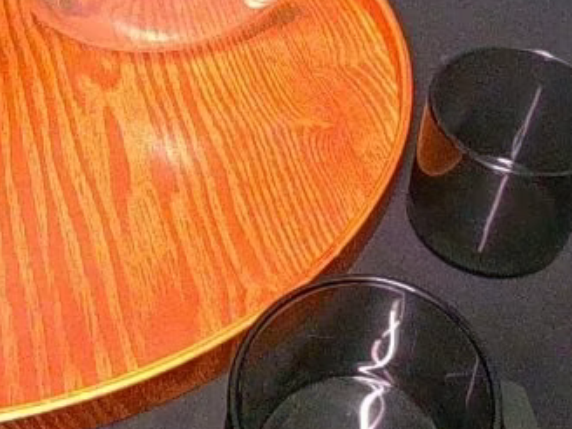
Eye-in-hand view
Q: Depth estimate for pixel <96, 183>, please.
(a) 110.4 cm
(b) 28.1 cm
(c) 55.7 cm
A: b
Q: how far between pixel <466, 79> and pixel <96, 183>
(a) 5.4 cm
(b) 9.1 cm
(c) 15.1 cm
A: c
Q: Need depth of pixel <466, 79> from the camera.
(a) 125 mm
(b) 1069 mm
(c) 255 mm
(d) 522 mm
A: c
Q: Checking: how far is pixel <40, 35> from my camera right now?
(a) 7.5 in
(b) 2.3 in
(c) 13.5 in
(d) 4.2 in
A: c
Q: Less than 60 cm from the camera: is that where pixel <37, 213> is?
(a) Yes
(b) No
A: a
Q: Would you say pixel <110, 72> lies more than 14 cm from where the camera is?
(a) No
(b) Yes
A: b
